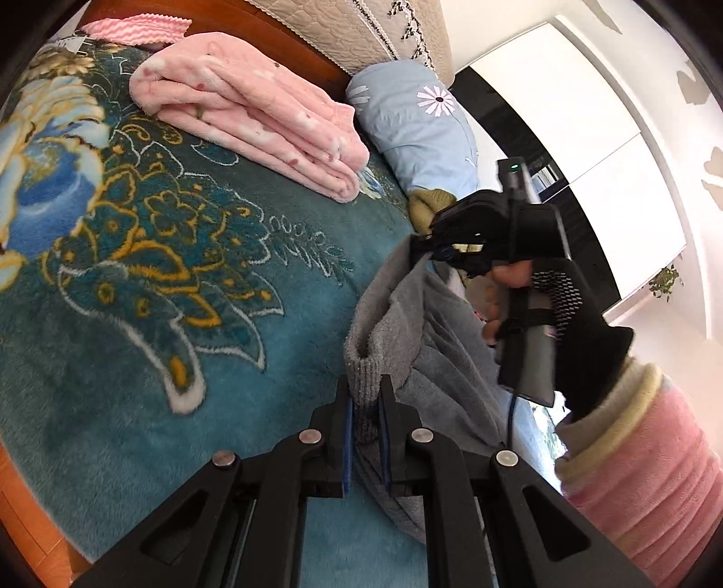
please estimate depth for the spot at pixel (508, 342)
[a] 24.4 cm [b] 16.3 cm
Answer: [b]
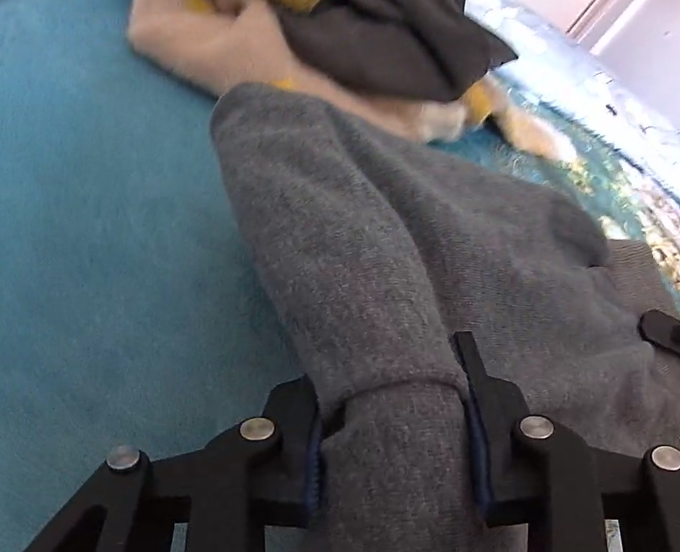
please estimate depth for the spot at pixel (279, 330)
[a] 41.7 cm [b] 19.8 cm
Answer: [b]
